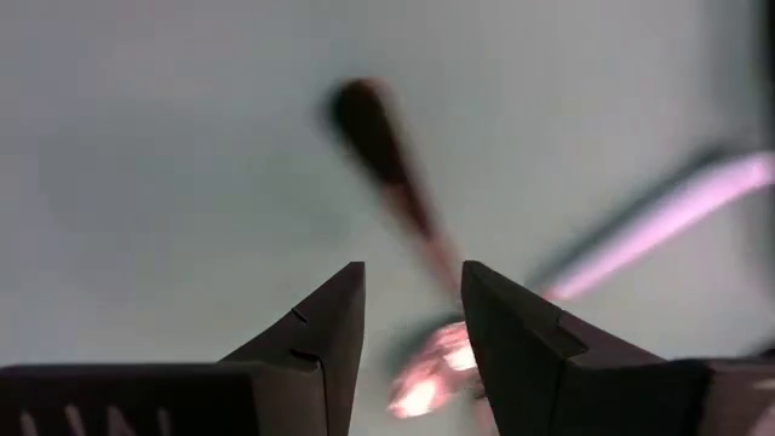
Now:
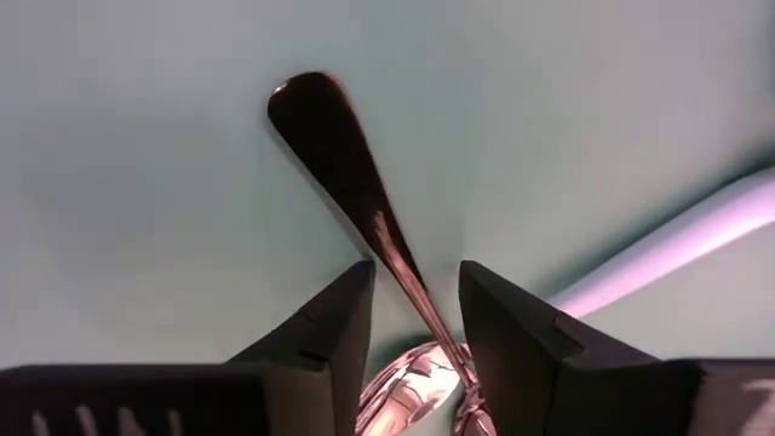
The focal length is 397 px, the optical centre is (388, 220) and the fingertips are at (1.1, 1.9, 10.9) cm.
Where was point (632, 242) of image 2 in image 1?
[611, 227]
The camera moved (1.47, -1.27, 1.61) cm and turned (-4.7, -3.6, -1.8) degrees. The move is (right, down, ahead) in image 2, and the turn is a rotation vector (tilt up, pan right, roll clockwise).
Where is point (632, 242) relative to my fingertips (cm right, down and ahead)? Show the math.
In image 1: (611, 227)
Lens distortion: small
Corrected for the turn = (611, 227) rotated by (4.7, 3.6, 1.8) degrees = (646, 202)
Shift in y = 202 - 242 = -40 px
Pixels from centre = 202 - 220 = -18 px
Depth = (focal length · move down - pixels from centre · move ahead) / shift = (397 · (-1.27) - (-18) · 1.61) / (-40) = (-504.19 - (-28.98)) / (-40) = -475.21 / (-40) = 11.9 cm
Right of the camera = (x - centre x) · depth / focal length = (632 - 388) · 11.9 / 397 = 7.3 cm
Down from the camera = (y - centre y) · depth / focal length = (242 - 220) · 11.9 / 397 = 0.7 cm
From the fingertips = (right, down, depth) - fingertips = (7.3, 0.7, 11.9) - (1.1, 1.9, 10.9) = (6.2, -1.2, 1.0) cm
Between the fingers? no
